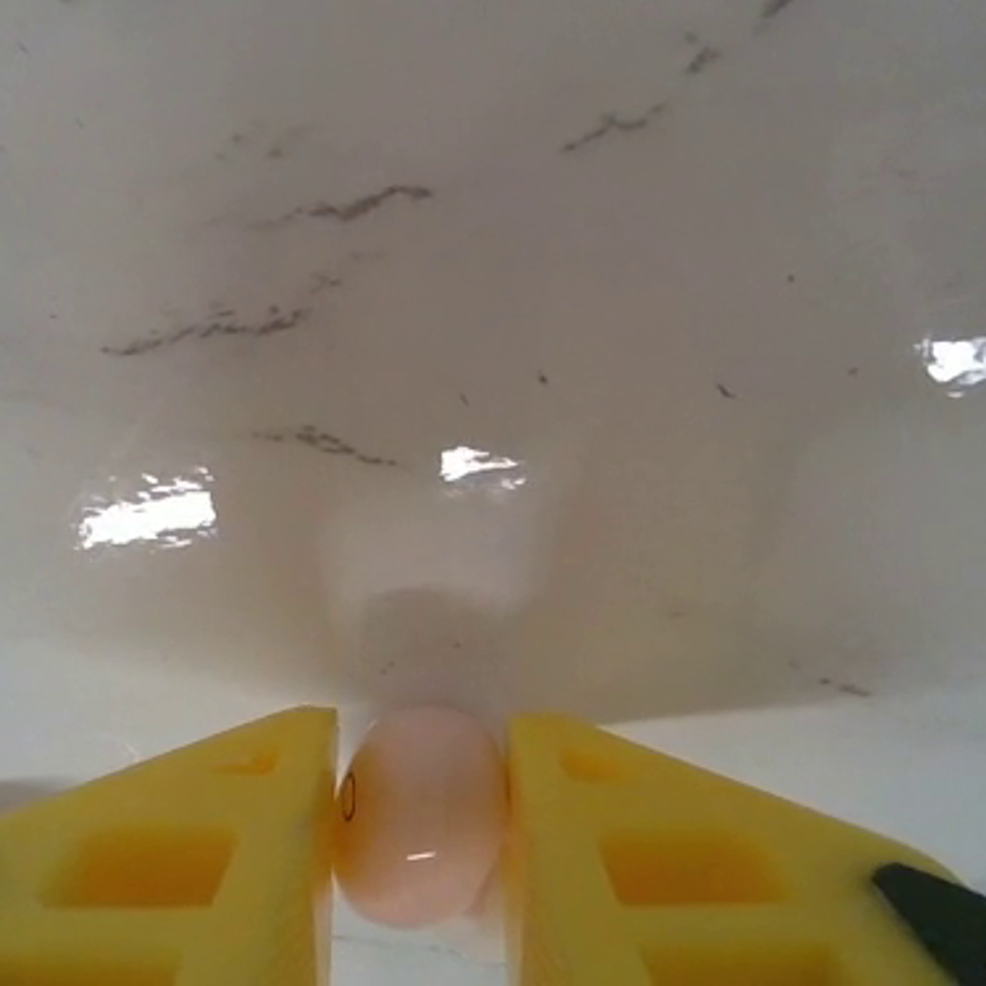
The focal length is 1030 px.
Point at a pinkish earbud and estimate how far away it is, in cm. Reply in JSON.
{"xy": [422, 798], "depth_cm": 8.7}
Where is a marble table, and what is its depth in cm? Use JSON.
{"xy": [364, 119], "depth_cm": 7.2}
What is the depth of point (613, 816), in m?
0.070
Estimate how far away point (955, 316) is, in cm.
7.5
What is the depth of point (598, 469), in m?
0.084
